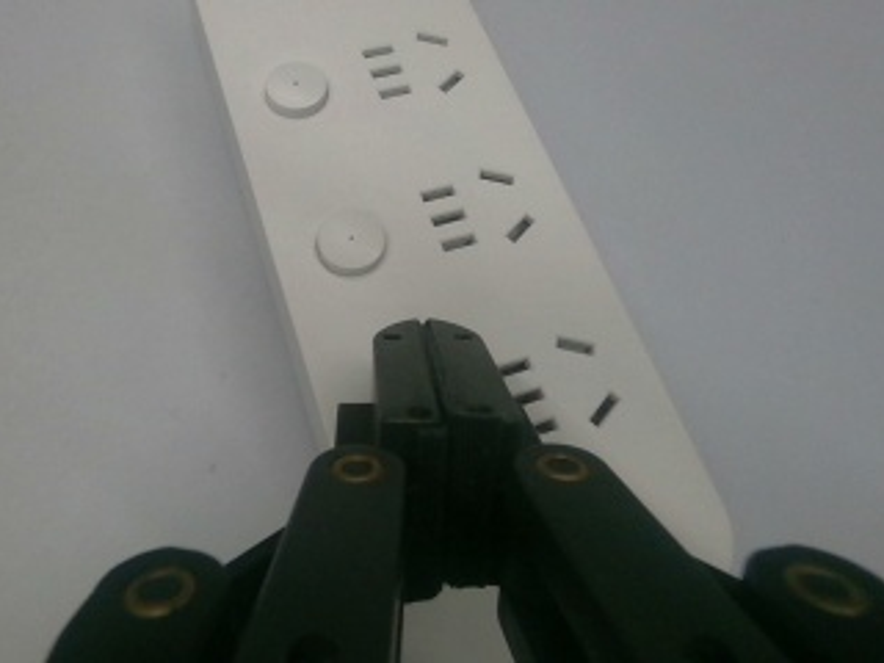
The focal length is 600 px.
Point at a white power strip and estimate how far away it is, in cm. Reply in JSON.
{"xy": [418, 222], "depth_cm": 12.8}
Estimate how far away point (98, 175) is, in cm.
16.5
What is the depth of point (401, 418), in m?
0.07
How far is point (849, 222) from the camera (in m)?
0.18
